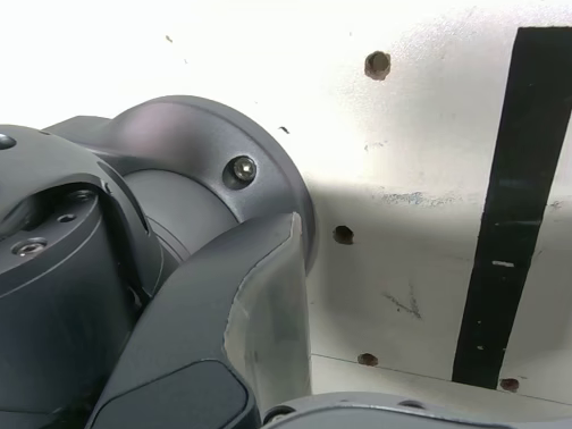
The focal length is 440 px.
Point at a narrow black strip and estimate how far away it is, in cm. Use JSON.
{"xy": [547, 55], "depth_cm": 13.0}
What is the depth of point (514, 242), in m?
0.164
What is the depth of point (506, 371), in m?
0.197
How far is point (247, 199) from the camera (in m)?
0.166
